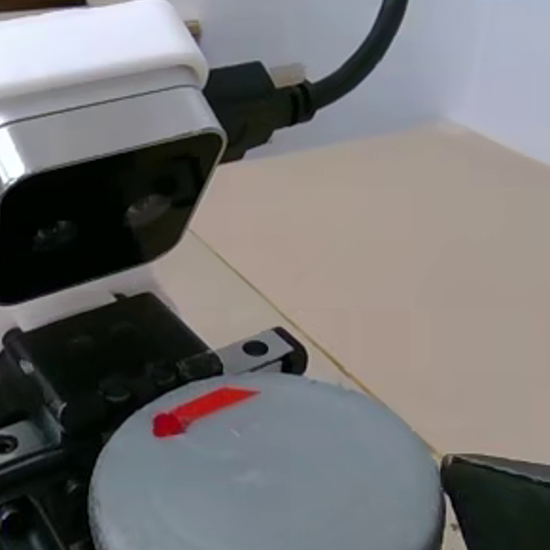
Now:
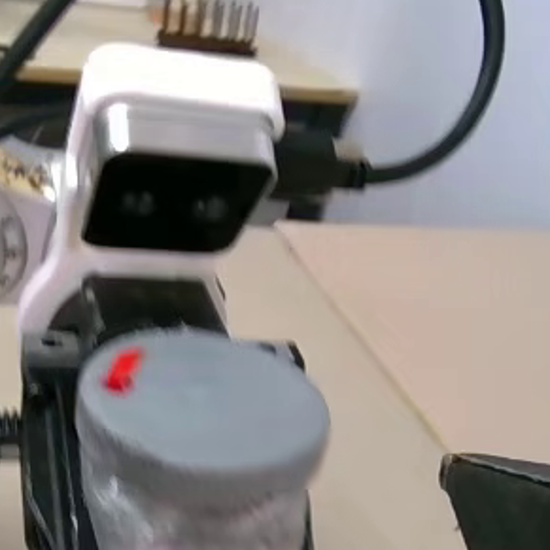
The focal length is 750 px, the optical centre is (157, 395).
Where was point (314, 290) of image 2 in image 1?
[200, 242]
